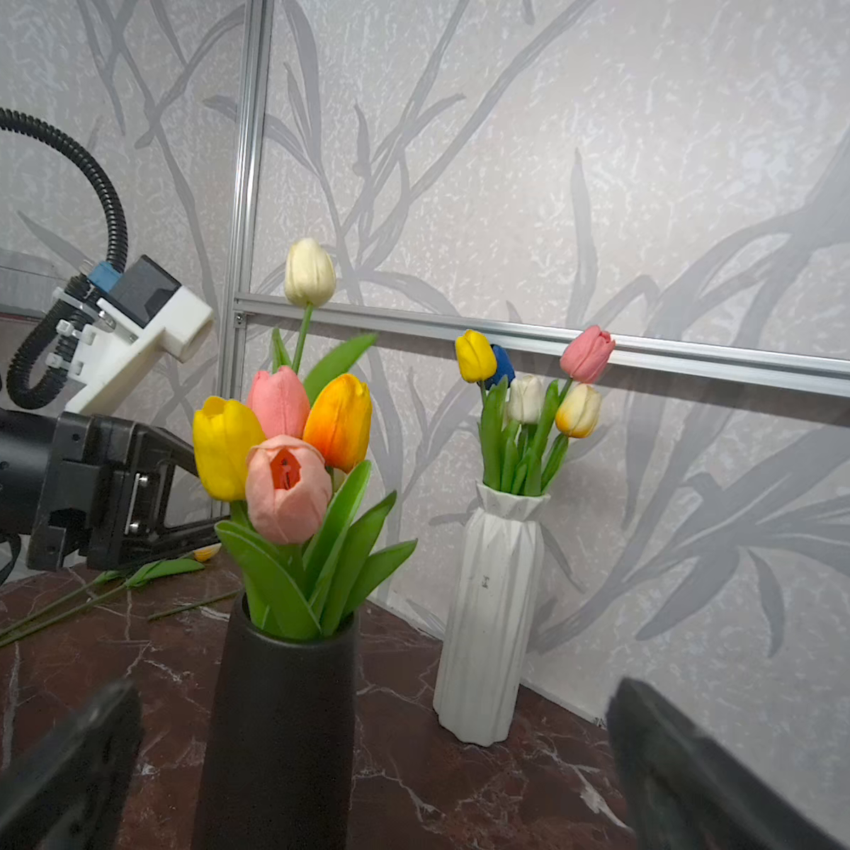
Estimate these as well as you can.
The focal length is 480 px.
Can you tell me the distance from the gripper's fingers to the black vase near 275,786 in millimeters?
197 millimetres.

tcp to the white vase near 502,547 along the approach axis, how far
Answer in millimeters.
290 millimetres.

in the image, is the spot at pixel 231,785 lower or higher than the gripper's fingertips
Lower.

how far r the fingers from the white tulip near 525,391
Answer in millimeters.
395 millimetres.

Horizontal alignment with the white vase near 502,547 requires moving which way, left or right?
Right.

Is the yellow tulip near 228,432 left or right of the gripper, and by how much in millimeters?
59 millimetres to the left.

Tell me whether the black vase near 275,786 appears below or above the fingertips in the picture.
Below.

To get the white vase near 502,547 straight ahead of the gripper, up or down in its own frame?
Down.

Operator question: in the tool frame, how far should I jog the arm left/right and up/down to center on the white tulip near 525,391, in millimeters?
153 millimetres to the right, then 86 millimetres down.

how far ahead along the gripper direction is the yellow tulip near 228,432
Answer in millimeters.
123 millimetres.

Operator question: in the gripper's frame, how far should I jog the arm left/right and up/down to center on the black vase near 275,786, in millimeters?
45 millimetres to the left, then 174 millimetres down.

